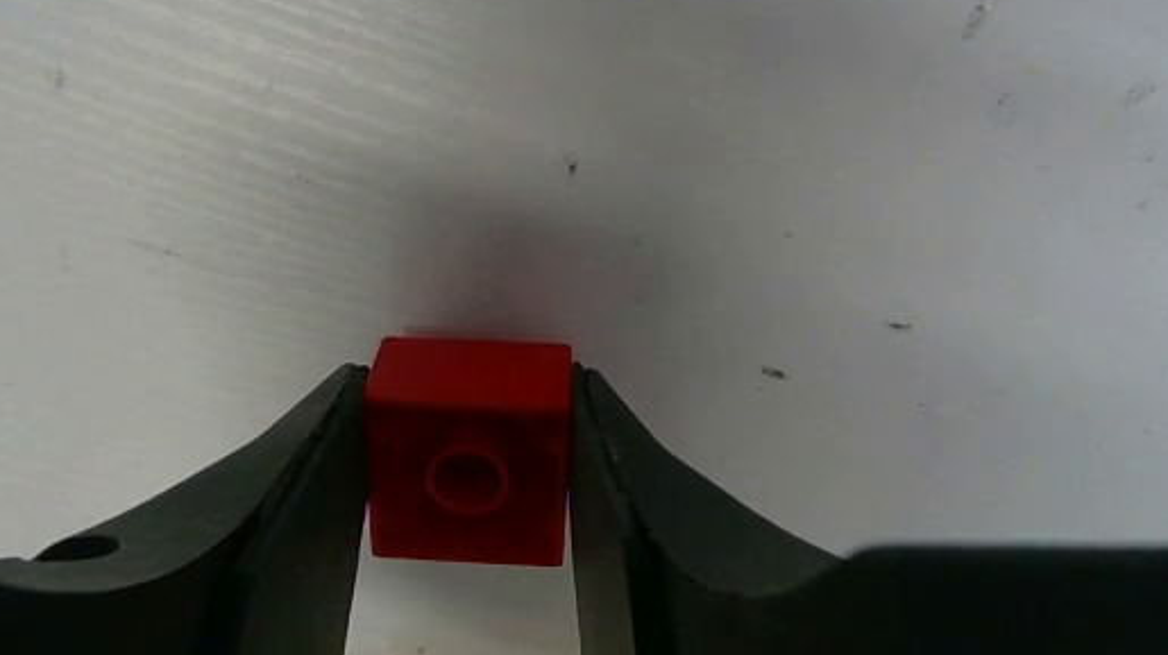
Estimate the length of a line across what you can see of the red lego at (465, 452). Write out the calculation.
Actual size ≈ 3.6 cm
Edges: (460, 561), (471, 342)
Size in pixels = √((471 − 460)² + (561 − 342)²) = 219 px
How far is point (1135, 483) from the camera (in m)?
0.162
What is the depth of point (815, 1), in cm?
12.7
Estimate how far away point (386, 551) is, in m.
0.144
